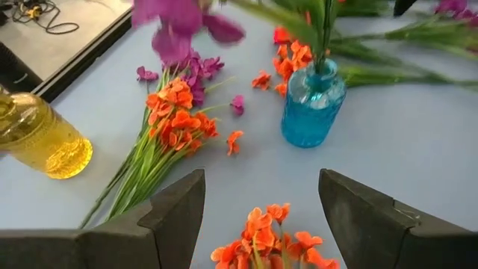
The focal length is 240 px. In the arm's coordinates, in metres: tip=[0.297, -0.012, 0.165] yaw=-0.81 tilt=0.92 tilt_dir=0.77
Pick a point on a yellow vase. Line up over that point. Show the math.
Yellow vase: at (37, 138)
Where the gripper would land: (254, 239)
Gap right in the picture ≈ -0.229 m
Gap up in the picture ≈ 0.095 m
Picture right, in the arm's axes = (cos(yaw), sin(yaw)) = (cos(-0.81), sin(-0.81)) = (0.689, -0.724)
Picture up, in the arm's axes = (-sin(yaw), cos(yaw)) = (0.724, 0.689)
Move = gap right * picture right + gap up * picture up = -0.229 * (0.689, -0.724) + 0.095 * (0.724, 0.689) = (-0.089, 0.231) m
New position = tip + move = (0.297, -0.012) + (-0.089, 0.231) = (0.208, 0.219) m
Distance to move = sqrt((-0.089)^2 + 0.231^2) = 0.248 m
Lined up before the move (within 0.02 m)? 0.248 >= 0.02, so no
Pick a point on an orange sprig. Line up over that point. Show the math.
Orange sprig: at (261, 239)
Where the gripper would land: (254, 239)
Gap right in the picture ≈ 0.006 m
Gap up in the picture ≈ 0.001 m
Picture right, in the arm's axes = (cos(yaw), sin(yaw)) = (cos(-0.81), sin(-0.81)) = (0.689, -0.724)
Picture up, in the arm's axes = (-sin(yaw), cos(yaw)) = (0.724, 0.689)
Move = gap right * picture right + gap up * picture up = 0.006 * (0.689, -0.724) + 0.001 * (0.724, 0.689) = (0.005, -0.004) m
New position = tip + move = (0.297, -0.012) + (0.005, -0.004) = (0.302, -0.016) m
Distance to move = sqrt(0.005^2 + (-0.004)^2) = 0.006 m
Lined up before the move (within 0.02 m)? 0.006 < 0.02, so yes
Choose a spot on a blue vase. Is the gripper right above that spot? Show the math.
Blue vase: at (312, 104)
Where the gripper would land: (254, 239)
Gap right in the picture ≈ 0.063 m
Gap up in the picture ≈ 0.120 m
Picture right, in the arm's axes = (cos(yaw), sin(yaw)) = (cos(-0.81), sin(-0.81)) = (0.689, -0.724)
Picture up, in the arm's axes = (-sin(yaw), cos(yaw)) = (0.724, 0.689)
Move = gap right * picture right + gap up * picture up = 0.063 * (0.689, -0.724) + 0.120 * (0.724, 0.689) = (0.130, 0.037) m
New position = tip + move = (0.297, -0.012) + (0.130, 0.037) = (0.427, 0.025) m
Distance to move = sqrt(0.130^2 + 0.037^2) = 0.135 m
Lined up (within 0.02 m)? 0.135 >= 0.02, so no
